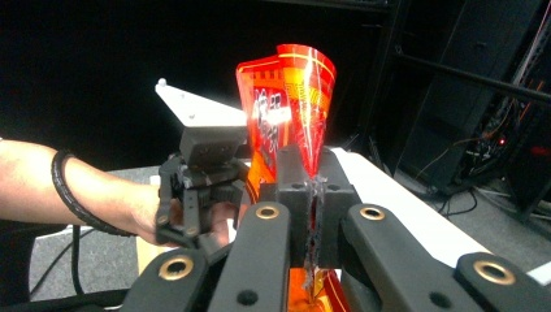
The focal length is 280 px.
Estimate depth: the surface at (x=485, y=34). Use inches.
51.3 inches.
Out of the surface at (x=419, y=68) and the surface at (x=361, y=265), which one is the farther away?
The surface at (x=419, y=68).
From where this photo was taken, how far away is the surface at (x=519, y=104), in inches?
64.7 inches.
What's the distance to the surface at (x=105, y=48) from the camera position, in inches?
41.4 inches.
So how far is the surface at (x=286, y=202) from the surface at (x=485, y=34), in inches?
65.8 inches.
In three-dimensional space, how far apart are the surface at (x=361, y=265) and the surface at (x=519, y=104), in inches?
84.3 inches.
